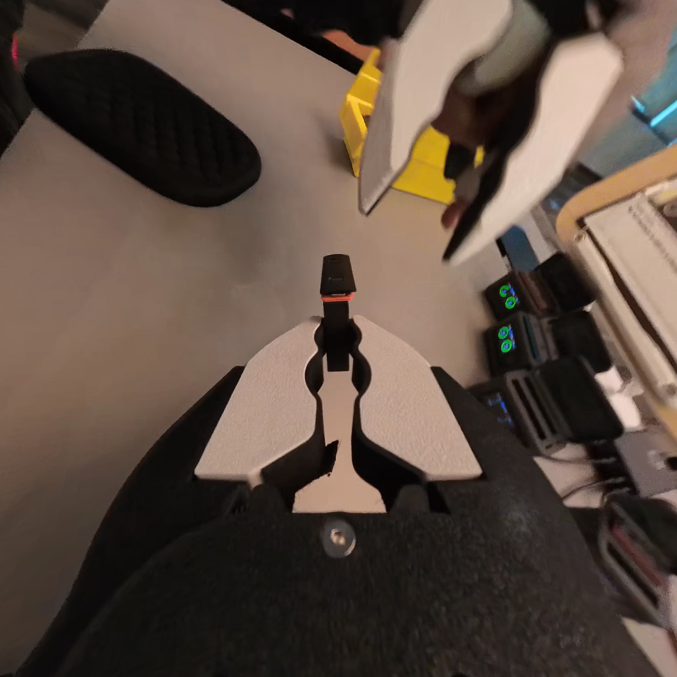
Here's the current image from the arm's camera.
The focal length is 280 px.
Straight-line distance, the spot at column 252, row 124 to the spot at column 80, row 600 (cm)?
43.2 cm.
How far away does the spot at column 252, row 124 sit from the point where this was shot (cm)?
34.7 cm.
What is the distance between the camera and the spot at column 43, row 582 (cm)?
13.3 cm.
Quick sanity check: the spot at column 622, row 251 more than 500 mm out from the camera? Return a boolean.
False
